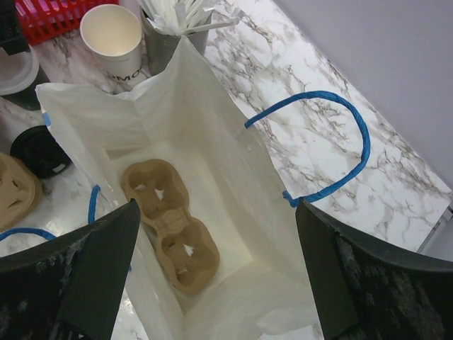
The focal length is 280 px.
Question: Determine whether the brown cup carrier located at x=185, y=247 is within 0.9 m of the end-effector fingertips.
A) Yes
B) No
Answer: A

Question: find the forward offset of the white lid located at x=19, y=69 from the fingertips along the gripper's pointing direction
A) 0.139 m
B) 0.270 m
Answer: B

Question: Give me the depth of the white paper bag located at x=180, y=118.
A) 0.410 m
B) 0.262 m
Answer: A

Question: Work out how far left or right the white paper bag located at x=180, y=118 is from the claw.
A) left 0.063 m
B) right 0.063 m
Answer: A

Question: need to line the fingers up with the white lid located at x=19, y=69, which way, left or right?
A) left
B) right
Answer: A

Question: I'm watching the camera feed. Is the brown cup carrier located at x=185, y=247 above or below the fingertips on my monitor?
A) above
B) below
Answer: B

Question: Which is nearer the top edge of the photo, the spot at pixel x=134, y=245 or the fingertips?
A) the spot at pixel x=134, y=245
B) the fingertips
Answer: B

